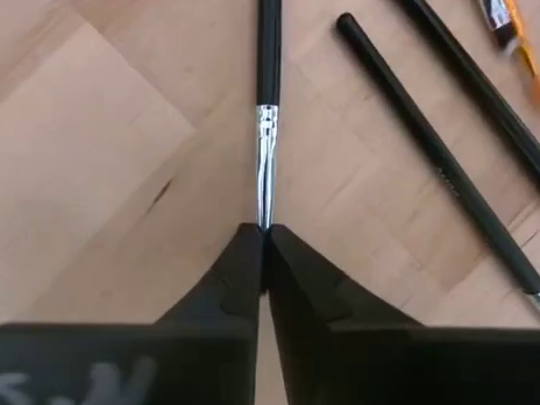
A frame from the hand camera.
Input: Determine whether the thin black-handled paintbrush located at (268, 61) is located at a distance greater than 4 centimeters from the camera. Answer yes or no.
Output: yes
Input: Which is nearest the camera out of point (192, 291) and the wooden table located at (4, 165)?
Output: point (192, 291)
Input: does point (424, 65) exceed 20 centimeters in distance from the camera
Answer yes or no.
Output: no
